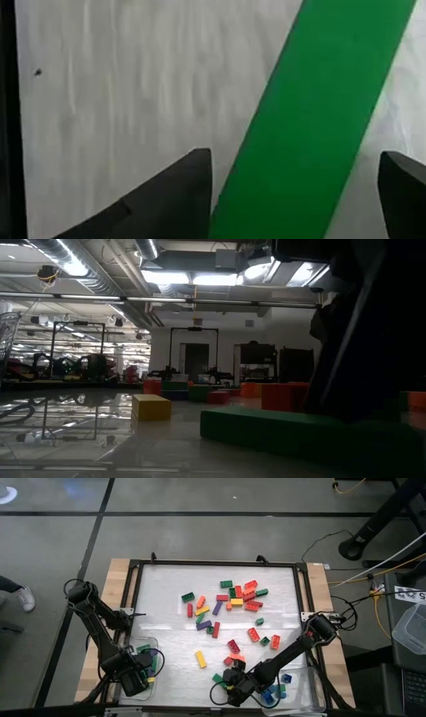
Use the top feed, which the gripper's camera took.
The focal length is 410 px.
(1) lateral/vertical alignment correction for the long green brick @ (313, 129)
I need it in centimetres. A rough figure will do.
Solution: 0 centimetres to the right, 1 centimetre up.
